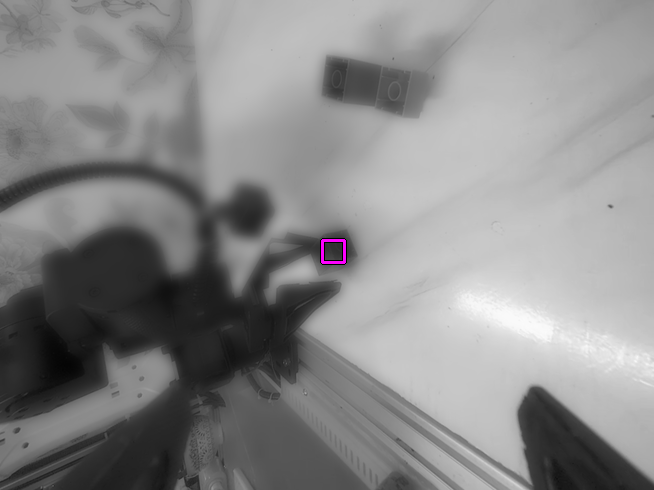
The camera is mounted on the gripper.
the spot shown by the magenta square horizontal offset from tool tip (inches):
left 1
